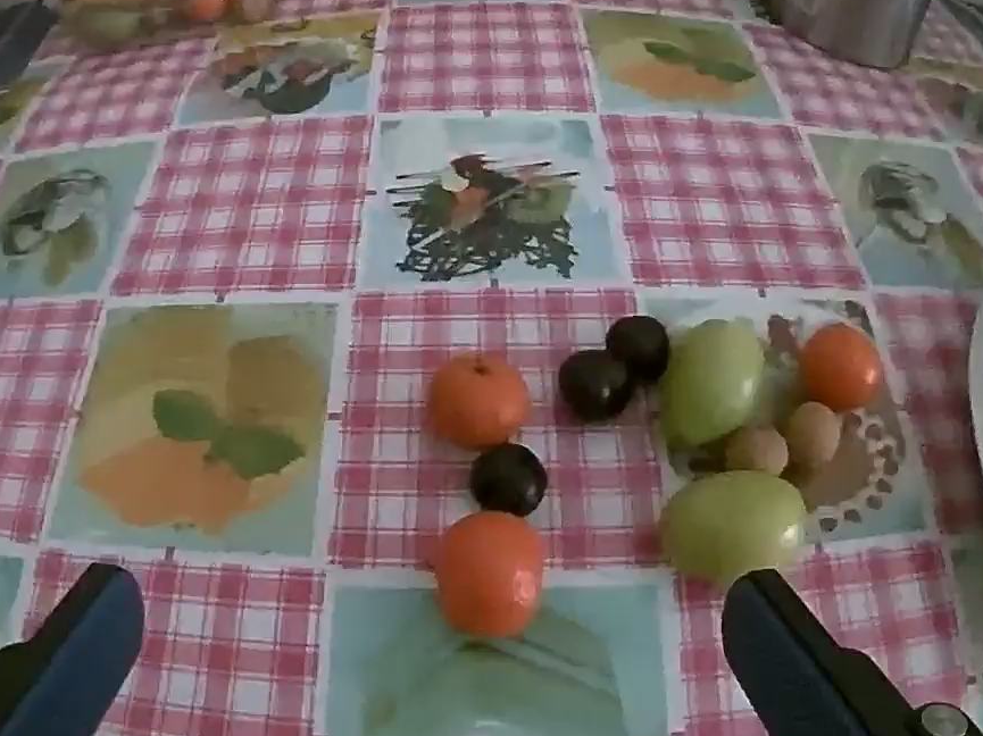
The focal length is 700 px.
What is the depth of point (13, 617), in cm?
22.8
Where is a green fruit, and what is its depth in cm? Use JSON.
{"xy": [727, 526], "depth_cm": 20.5}
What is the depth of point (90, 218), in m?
0.344
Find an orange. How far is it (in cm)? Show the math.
Location: (486, 561)
Edge pixels: (488, 511), (488, 636)
Size in pixels = 636 - 511 = 125 px
Actual size ≈ 3.9 cm
Distance from the camera = focal length × actual size / size in pixels = 700 × 3.9 / 125 = 21.8 cm
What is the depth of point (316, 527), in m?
0.247
